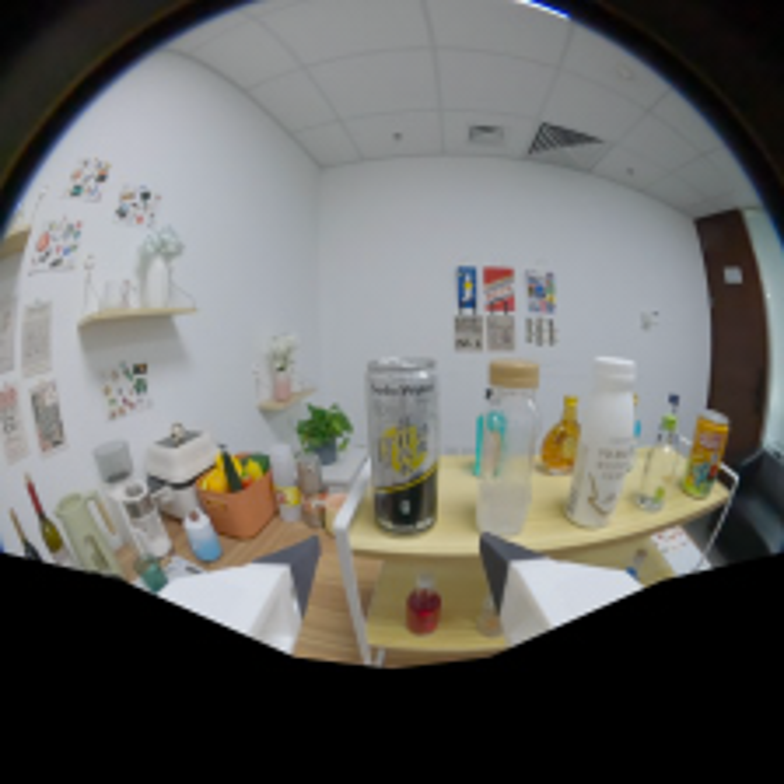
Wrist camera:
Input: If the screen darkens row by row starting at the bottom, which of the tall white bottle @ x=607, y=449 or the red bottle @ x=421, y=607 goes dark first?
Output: the red bottle
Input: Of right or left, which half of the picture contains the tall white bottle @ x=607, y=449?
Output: right
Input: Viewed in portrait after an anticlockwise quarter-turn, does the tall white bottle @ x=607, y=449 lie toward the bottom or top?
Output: top
